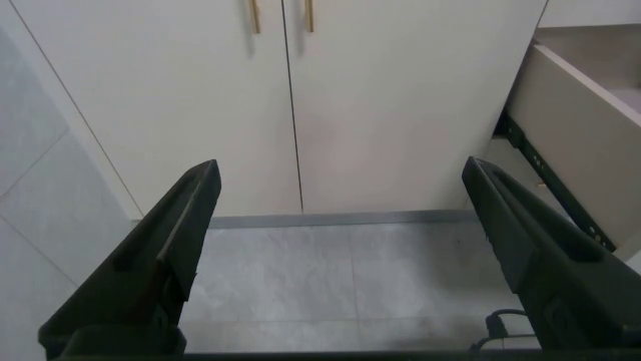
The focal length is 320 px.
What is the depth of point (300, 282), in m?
0.838
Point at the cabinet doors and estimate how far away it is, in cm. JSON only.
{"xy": [300, 90], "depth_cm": 58.8}
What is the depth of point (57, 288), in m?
0.543
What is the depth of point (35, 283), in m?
0.502
